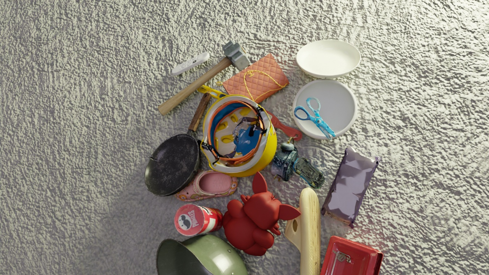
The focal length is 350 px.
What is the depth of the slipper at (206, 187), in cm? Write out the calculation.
Edges: (174, 195), (237, 185)
Physical size parallel to the image plane ~ 18.2 cm
Size in pixels = sqrt((237 - 174)**2 + (195 - 185)**2) = 64 px
Depth = focal length * physical size / size in pixels = 350 * 18.2 / 64 = 99.5 cm
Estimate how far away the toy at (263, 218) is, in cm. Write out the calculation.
Edges: (277, 199), (233, 246)
Physical size parallel to the image plane ~ 17.1 cm
Size in pixels = sqrt((277 - 233)**2 + (246 - 199)**2) = 64 px
Depth = focal length * physical size / size in pixels = 350 * 17.1 / 64 = 93.5 cm
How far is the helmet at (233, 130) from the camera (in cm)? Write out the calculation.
Edges: (238, 94), (238, 177)
Physical size parallel to the image plane ~ 23.2 cm
Size in pixels = 177 - 94 = 83 px
Depth = focal length * physical size / size in pixels = 350 * 23.2 / 83 = 97.8 cm
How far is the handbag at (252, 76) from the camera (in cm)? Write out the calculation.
Edges: (227, 93), (276, 61)
Physical size parallel to the image plane ~ 17.6 cm
Size in pixels = sqrt((276 - 227)**2 + (93 - 61)**2) = 59 px
Depth = focal length * physical size / size in pixels = 350 * 17.6 / 59 = 104.4 cm
